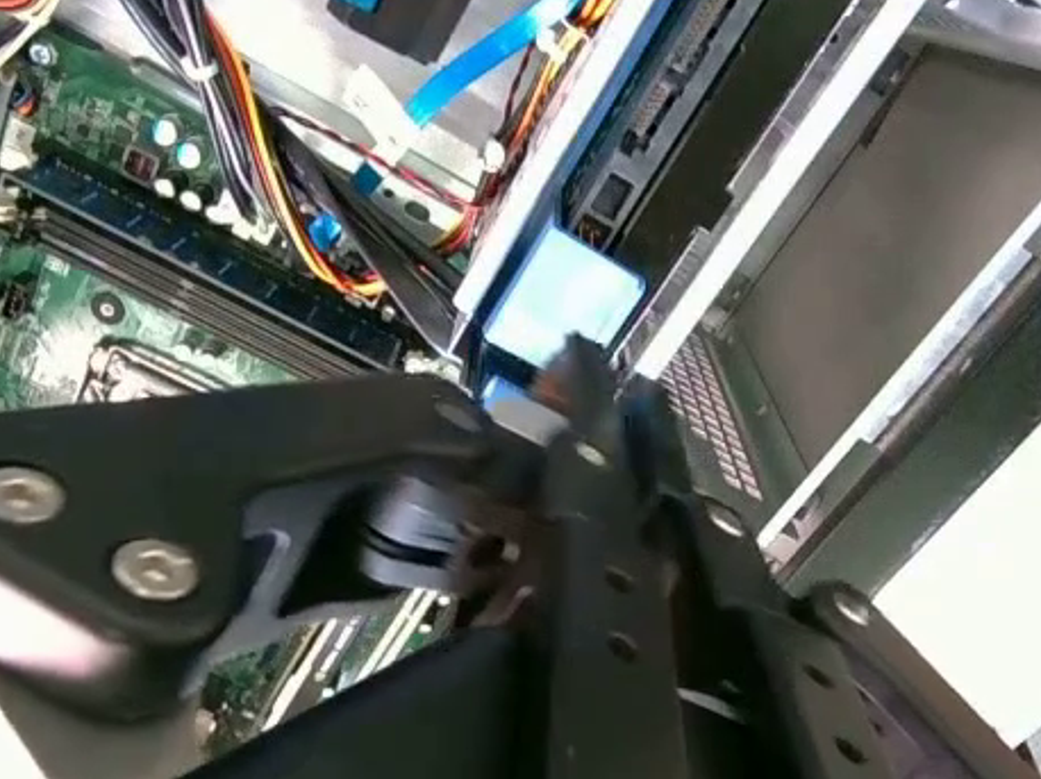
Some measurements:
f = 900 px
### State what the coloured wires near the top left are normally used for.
Carrying electrical power or signals

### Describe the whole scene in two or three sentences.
A black robotic gripper with visible screws reaches into what looks like an opened desktop computer. A green circuit board, bundles of coloured wires and a bright blue part can be seen around it. To the right are metal rails and a dark, flat panel, with a bright white area at the edge.

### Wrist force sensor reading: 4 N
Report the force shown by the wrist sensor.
4 N

### Jaw opening for the object at 560,300 in millimeters? Number only.
23

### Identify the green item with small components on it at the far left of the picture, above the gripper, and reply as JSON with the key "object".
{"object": "circuit board"}

